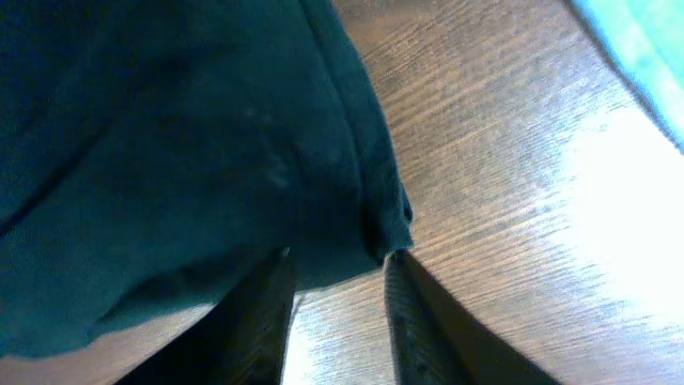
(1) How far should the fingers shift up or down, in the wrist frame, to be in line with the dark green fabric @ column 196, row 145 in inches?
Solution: up by 1.3 inches
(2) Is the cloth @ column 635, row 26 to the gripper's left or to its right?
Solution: right
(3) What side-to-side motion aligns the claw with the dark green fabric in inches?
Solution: left by 2.1 inches
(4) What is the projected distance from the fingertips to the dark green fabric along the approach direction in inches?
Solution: roughly 2.0 inches
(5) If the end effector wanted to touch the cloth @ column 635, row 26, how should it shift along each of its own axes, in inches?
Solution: right by 3.1 inches; up by 2.9 inches; forward by 1.2 inches
